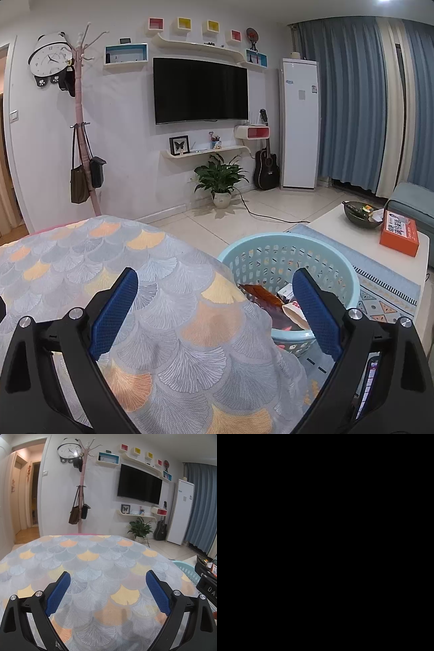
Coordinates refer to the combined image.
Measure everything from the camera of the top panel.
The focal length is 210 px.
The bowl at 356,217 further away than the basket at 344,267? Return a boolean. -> True
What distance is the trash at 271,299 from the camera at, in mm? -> About 412 mm.
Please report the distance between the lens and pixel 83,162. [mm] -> About 1162 mm.
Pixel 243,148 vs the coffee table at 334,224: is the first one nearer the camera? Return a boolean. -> False
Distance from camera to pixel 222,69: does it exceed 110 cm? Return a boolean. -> True
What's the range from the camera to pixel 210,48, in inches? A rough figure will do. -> About 59 in.
